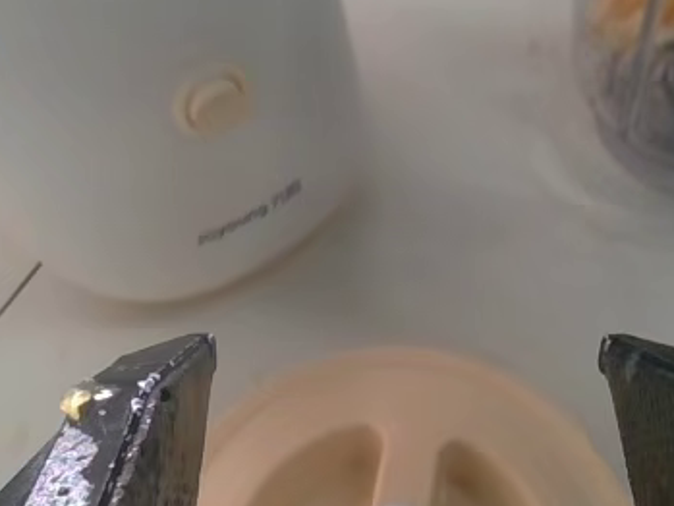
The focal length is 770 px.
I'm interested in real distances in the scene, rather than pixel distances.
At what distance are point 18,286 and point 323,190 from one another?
120 mm

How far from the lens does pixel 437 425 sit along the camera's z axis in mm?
211

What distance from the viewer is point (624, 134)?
278 millimetres

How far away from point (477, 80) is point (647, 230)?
89mm

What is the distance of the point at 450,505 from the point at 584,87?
0.17 m

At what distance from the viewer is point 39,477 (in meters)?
0.07

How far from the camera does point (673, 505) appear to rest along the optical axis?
82 millimetres

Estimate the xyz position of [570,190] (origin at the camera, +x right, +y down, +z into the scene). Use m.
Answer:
(0.082, -0.022, 0.272)

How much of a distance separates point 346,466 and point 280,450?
19mm

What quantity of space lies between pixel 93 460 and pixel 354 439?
0.497ft

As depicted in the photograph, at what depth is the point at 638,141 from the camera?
0.27 metres

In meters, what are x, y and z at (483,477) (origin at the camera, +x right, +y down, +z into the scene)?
(0.039, 0.061, 0.202)

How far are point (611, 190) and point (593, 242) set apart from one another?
0.02 metres

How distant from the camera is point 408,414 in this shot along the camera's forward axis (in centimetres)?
21.4

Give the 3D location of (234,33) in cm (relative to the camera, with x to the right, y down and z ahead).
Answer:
(-2.5, -5.3, 18.9)

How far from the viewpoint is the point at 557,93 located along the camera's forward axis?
0.29m

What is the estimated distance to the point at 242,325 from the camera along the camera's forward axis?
0.25m

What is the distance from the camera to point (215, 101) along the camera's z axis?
0.20 m
